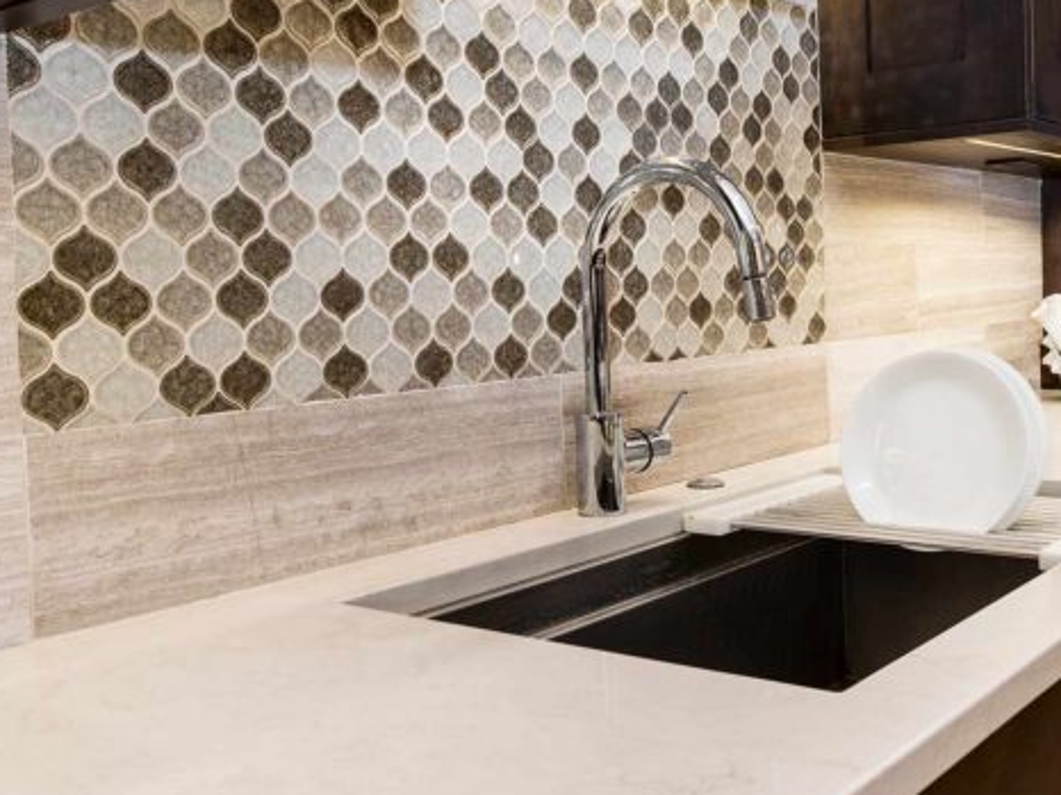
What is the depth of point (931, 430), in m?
1.618
